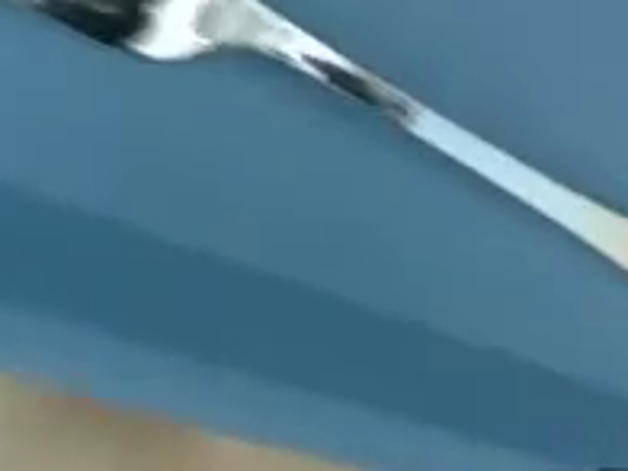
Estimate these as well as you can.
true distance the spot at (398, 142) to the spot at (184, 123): 3 centimeters
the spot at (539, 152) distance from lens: 18 centimeters
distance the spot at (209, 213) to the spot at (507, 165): 5 centimeters
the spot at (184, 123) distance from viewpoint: 17 centimeters
